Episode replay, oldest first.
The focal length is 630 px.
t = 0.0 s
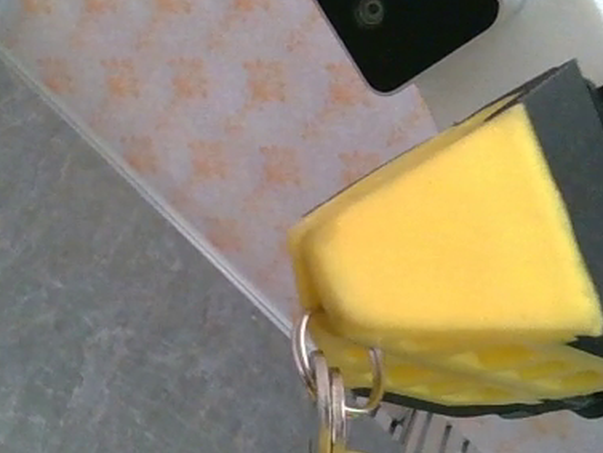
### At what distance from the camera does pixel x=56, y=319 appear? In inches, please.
around 20.6 inches

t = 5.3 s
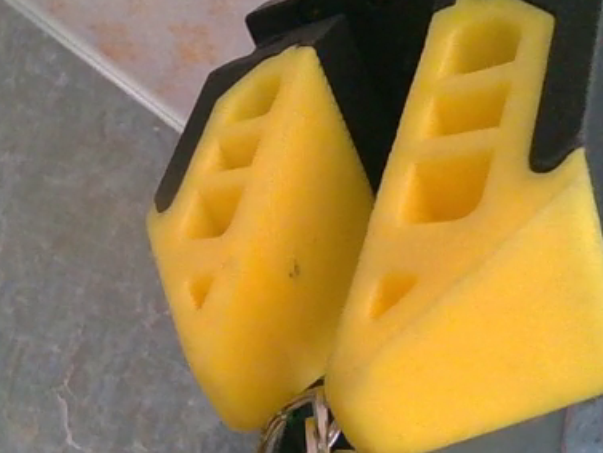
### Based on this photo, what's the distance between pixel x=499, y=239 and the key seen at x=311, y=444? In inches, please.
around 1.5 inches

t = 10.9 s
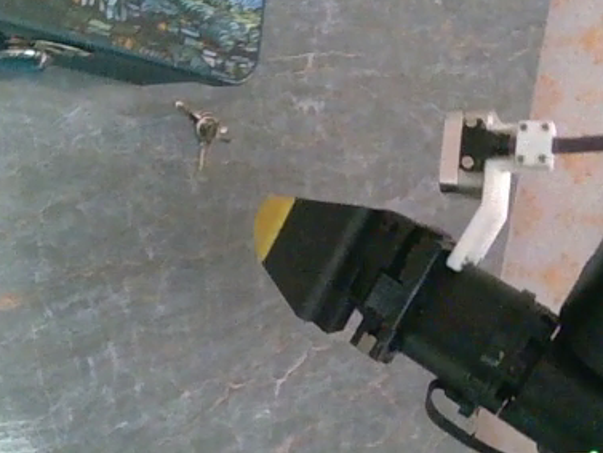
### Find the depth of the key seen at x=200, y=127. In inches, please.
around 14.2 inches

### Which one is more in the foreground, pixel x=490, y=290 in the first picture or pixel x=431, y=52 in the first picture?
pixel x=490, y=290 in the first picture

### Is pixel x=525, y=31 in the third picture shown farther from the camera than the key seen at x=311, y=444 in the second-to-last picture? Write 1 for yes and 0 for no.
1

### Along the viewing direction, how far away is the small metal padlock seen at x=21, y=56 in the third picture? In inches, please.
around 9.7 inches

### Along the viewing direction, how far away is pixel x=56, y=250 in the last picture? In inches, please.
around 12.0 inches

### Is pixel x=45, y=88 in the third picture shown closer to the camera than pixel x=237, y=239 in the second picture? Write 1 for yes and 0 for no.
0

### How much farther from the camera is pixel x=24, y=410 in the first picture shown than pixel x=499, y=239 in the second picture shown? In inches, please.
15.3 inches

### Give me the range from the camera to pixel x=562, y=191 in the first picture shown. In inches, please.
around 3.4 inches

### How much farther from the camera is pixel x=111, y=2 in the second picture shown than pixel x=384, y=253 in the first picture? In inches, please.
24.0 inches

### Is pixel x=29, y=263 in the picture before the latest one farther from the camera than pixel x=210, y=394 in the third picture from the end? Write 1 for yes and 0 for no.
0

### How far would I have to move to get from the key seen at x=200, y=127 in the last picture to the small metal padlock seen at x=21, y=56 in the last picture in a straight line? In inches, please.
around 5.0 inches

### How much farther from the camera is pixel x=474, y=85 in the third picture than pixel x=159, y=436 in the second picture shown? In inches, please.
4.6 inches

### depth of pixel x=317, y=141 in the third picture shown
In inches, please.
around 17.1 inches

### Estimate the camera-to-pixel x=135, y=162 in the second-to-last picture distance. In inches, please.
around 24.0 inches

